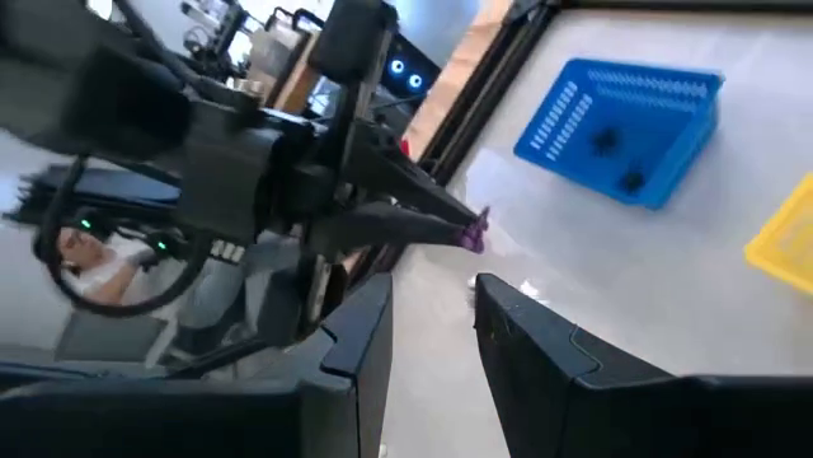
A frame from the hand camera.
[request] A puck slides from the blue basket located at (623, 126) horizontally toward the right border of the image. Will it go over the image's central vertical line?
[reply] no
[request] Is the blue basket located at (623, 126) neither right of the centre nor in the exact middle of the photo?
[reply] no
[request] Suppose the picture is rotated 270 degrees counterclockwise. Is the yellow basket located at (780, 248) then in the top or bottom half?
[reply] bottom
